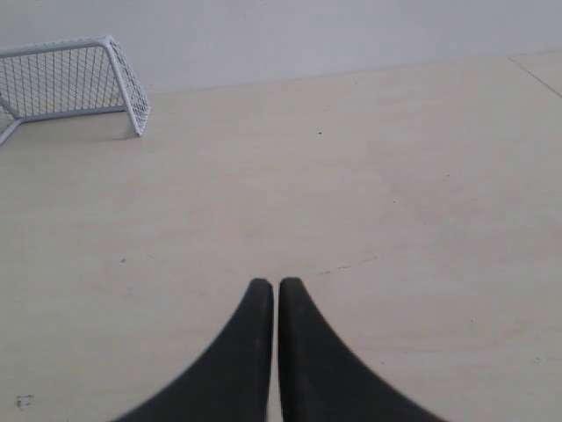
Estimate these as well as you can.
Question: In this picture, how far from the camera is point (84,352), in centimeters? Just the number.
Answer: 31.2

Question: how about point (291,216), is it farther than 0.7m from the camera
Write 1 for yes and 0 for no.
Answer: 0

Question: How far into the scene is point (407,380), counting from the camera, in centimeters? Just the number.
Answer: 27.2

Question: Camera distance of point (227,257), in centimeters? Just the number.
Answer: 37.4

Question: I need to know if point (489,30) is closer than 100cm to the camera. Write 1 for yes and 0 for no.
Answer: 1

